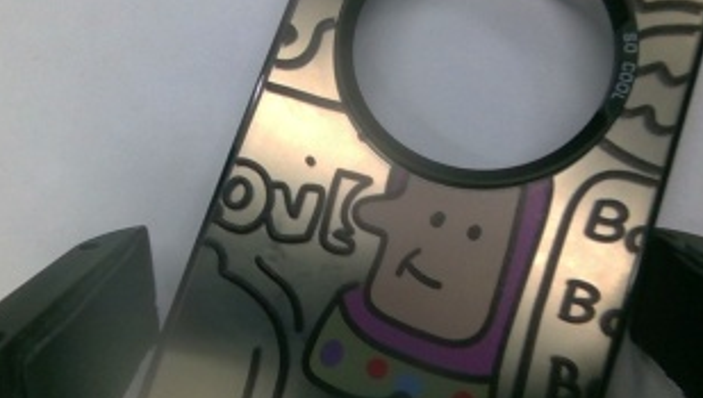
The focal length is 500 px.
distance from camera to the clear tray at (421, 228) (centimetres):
Not found.
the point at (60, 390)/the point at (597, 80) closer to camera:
point at (60, 390)
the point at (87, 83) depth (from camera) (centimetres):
11
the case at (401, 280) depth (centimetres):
9
